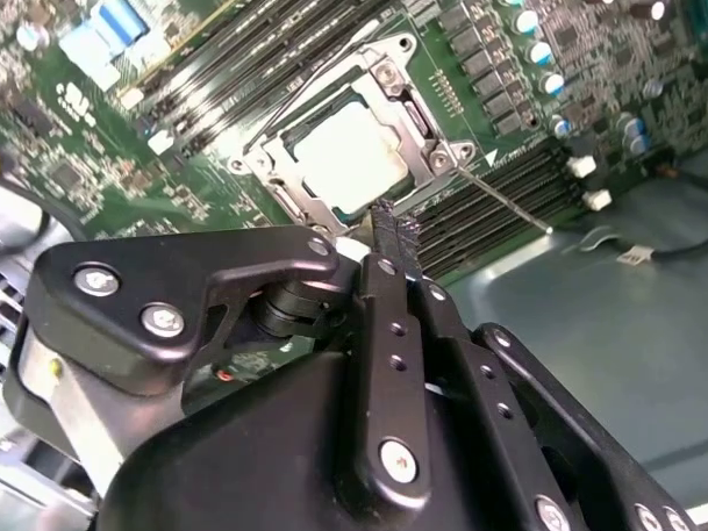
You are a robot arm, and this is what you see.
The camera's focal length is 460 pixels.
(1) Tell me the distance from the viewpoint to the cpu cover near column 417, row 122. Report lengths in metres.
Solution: 0.206 m
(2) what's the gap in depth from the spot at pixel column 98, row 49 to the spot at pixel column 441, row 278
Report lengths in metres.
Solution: 0.064 m
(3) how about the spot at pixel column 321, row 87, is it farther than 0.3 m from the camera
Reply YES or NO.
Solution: NO
